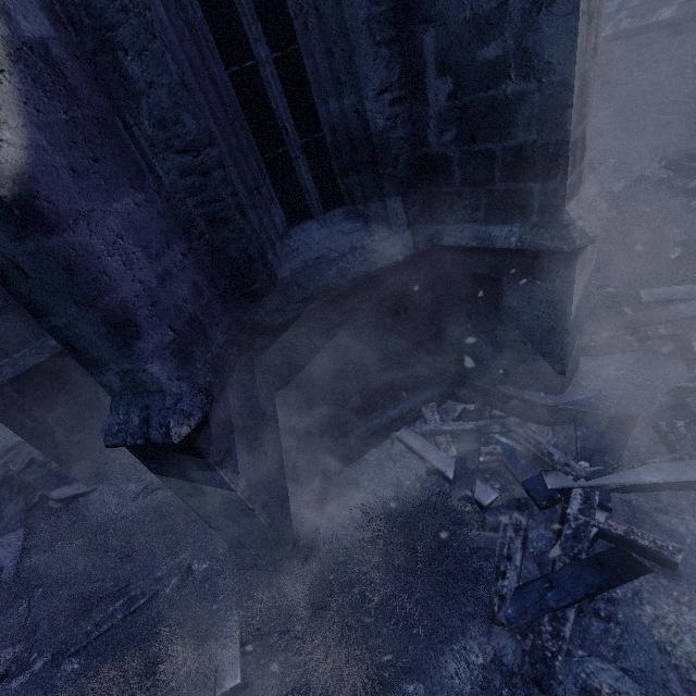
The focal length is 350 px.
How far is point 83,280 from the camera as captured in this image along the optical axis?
1908 mm

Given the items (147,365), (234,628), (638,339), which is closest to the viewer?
(147,365)

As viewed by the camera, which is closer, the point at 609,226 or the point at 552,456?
the point at 552,456

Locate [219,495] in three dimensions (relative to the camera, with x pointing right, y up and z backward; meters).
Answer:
(-1.07, -1.23, -2.89)

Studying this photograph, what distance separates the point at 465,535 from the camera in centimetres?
313

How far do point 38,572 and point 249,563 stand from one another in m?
3.18

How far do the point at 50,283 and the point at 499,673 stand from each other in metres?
4.00

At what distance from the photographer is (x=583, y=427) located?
383 cm

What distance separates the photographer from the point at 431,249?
3670 mm

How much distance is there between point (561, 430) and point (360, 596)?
283cm

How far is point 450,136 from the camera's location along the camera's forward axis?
2.98 m

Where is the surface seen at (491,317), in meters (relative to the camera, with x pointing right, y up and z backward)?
(1.52, 0.33, -3.70)

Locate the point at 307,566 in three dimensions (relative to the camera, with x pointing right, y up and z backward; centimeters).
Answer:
(-41, -221, -353)

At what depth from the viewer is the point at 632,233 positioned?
6422 mm

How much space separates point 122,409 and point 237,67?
277cm

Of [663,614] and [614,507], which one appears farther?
[614,507]

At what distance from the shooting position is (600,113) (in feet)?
36.6

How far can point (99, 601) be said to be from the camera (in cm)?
384

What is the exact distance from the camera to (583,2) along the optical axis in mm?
2080

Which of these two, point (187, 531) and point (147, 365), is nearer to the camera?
point (147, 365)

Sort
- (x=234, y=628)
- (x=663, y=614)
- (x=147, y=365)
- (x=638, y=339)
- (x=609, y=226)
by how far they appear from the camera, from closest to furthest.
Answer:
(x=147, y=365) < (x=663, y=614) < (x=234, y=628) < (x=638, y=339) < (x=609, y=226)

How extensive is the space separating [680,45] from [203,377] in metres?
13.7

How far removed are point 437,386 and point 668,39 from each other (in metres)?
11.7
